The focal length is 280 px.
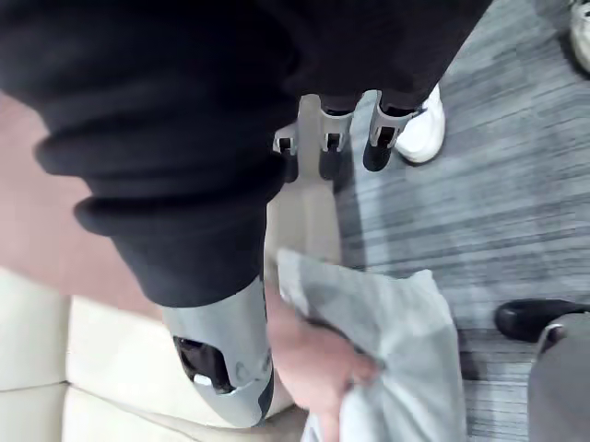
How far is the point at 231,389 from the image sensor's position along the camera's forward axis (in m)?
0.094

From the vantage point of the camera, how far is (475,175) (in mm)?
536

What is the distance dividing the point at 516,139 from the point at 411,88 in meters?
0.596

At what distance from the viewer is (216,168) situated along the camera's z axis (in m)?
0.052

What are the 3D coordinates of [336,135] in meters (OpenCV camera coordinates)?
(0.027, -0.052, 0.149)

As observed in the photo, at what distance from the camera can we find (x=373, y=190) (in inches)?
25.54

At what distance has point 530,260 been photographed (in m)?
0.473

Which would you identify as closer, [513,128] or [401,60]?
[401,60]

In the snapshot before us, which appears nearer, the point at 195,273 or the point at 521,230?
the point at 195,273

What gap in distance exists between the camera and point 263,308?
3.61 inches

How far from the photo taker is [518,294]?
47.5 centimetres

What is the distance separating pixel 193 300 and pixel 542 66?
0.728 m

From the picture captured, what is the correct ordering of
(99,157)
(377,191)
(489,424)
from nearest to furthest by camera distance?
1. (99,157)
2. (489,424)
3. (377,191)

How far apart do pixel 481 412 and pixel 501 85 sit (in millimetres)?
604

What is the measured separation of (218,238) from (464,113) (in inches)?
26.39

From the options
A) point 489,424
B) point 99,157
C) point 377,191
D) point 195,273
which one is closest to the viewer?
point 99,157

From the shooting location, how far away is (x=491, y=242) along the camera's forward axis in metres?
0.507

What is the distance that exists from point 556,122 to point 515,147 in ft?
0.234

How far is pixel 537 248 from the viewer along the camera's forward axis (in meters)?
0.470

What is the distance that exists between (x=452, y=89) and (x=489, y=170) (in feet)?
0.644

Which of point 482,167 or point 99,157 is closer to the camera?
point 99,157

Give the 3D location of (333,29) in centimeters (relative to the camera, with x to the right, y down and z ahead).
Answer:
(0.8, -3.7, 5.1)

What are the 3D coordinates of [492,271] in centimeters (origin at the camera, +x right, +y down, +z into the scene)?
(36.9, 7.0, 50.0)
